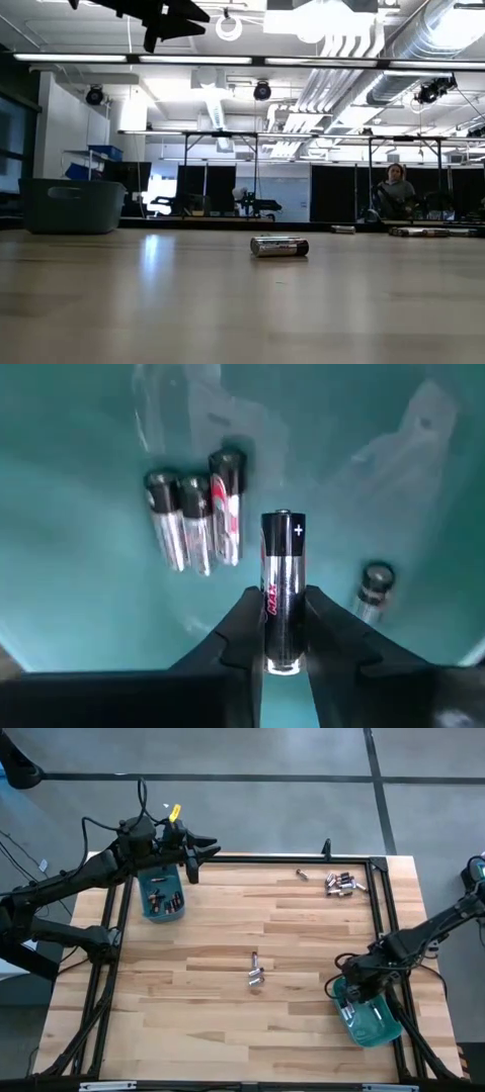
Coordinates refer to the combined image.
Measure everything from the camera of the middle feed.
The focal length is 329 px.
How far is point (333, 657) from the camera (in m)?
0.07
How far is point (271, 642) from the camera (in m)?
0.10
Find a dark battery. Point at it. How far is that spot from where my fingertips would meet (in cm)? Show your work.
Where the fingertips would meet: at (285, 602), depth ≈ 10.9 cm
Dark battery: at (280, 561), depth ≈ 9.4 cm
Ahead = object depth - fingertip depth = 9.4 - 10.9 = -1.5 cm
Right of the fingertips ≈ -0.3 cm
Down from the fingertips ≈ -1.4 cm
Total distance = sqrt(ahead^2 + right^2 + down^2) = sqrt((-1.5)^2 + (-0.3)^2 + (-1.4)^2) = 2.1 cm
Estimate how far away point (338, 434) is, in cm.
11.3
